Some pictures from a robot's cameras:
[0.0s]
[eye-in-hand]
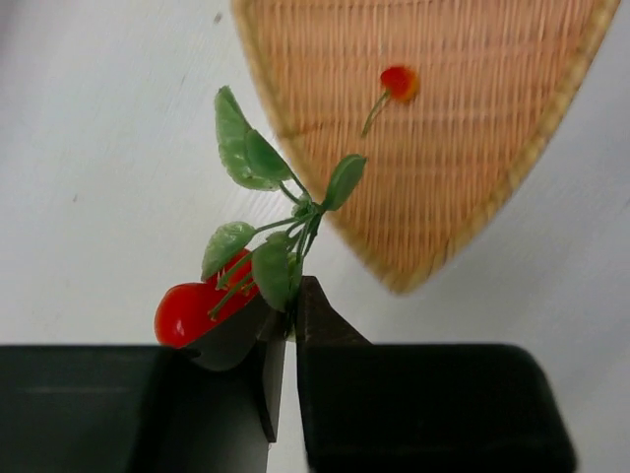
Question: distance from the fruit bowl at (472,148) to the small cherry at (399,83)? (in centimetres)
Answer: About 7 centimeters.

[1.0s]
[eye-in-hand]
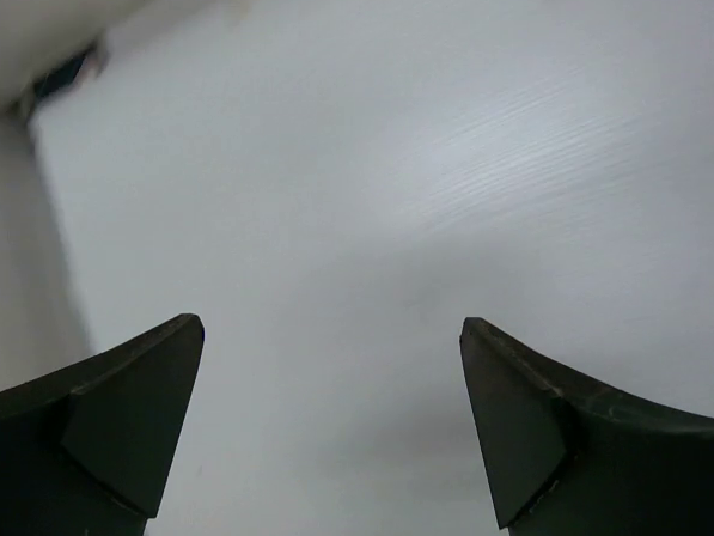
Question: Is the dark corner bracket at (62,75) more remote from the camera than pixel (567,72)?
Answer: Yes

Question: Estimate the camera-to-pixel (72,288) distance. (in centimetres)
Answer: The depth is 49 centimeters.

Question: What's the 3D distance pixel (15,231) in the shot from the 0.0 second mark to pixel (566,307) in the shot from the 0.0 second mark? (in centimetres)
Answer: Close to 49 centimeters.

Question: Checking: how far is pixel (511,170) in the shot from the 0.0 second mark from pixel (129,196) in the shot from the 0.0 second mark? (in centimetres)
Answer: Looks like 30 centimeters.

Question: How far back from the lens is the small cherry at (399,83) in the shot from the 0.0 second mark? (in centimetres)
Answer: Looks like 27 centimeters.

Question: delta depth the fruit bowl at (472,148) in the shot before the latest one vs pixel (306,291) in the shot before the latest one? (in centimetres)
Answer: Around 14 centimeters deeper.

